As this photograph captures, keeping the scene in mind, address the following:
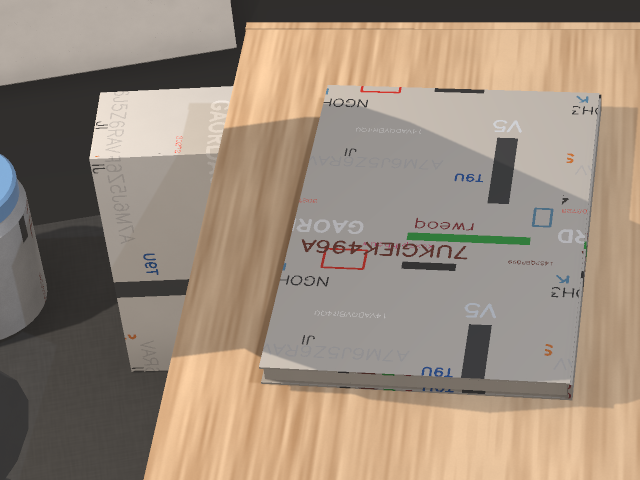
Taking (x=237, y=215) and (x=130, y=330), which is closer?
(x=237, y=215)

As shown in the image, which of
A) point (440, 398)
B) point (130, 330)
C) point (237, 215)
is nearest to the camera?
point (440, 398)

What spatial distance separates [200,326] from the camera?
3.406ft

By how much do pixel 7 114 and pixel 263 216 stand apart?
160.2 cm

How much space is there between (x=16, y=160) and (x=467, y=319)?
163.3 centimetres

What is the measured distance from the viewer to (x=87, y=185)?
2541mm

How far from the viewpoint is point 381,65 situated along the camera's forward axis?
1.174m

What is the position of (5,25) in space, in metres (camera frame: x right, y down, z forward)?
(-0.370, -0.252, 2.633)

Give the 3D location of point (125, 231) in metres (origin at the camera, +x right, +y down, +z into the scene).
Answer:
(-0.112, -0.005, 1.294)

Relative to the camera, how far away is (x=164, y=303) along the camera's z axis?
1.331m

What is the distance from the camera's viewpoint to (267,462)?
3.186 feet

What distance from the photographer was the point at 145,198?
4.187 feet

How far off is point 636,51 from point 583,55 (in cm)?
2.8

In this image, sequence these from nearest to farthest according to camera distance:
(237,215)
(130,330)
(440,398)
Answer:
1. (440,398)
2. (237,215)
3. (130,330)

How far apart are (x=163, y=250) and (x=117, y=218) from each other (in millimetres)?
35

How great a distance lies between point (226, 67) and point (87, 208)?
0.936 feet

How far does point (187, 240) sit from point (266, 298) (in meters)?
0.255

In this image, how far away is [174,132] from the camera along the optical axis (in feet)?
4.160

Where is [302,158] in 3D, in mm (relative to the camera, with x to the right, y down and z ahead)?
(-9, -41, 1122)

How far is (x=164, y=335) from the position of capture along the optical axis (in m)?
1.349

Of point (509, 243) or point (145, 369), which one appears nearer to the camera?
point (509, 243)

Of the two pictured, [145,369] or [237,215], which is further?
[145,369]

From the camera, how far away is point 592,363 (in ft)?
3.278
